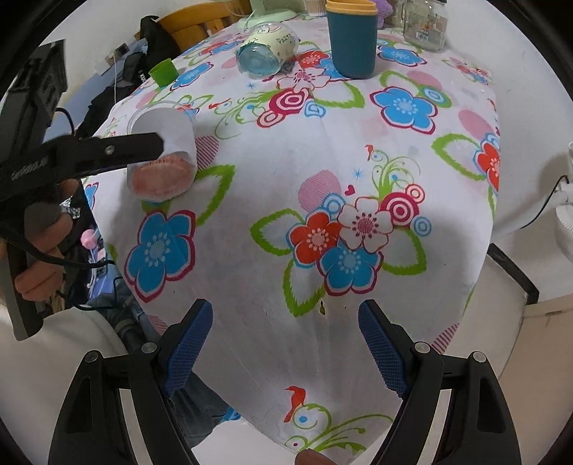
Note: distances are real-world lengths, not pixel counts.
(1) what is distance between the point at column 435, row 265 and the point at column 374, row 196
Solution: They're about 6.9 centimeters apart.
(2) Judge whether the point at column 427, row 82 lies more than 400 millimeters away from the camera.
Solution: no
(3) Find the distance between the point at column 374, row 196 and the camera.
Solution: 15.4 centimeters or so.
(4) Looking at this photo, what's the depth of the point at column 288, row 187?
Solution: 17.0 centimeters, roughly.
